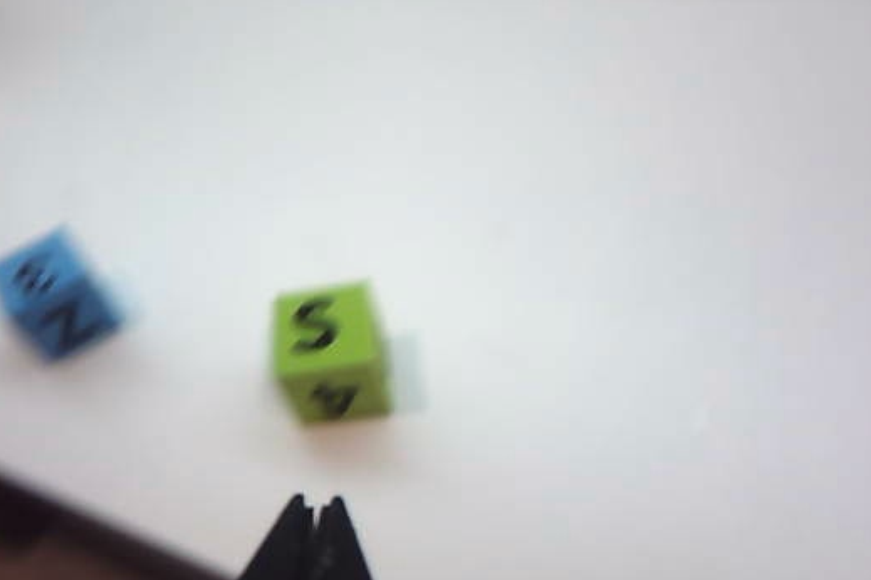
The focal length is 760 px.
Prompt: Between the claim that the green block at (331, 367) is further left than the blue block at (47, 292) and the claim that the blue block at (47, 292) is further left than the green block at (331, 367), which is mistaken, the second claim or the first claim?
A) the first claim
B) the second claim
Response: A) the first claim

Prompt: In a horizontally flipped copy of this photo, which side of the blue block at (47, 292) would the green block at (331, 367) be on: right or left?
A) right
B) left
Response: B) left

